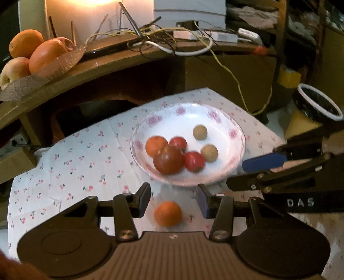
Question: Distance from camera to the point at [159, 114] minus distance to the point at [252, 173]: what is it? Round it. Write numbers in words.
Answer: six inches

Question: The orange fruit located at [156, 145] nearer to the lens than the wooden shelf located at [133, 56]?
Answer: yes

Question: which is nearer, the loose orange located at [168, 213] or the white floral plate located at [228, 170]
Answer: the loose orange

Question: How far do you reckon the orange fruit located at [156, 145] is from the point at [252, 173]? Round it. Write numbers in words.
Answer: six inches

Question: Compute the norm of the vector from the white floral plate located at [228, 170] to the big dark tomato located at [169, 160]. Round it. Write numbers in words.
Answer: three inches

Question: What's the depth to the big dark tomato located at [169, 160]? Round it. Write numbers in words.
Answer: eight inches

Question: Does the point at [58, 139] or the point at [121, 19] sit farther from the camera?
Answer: the point at [121, 19]

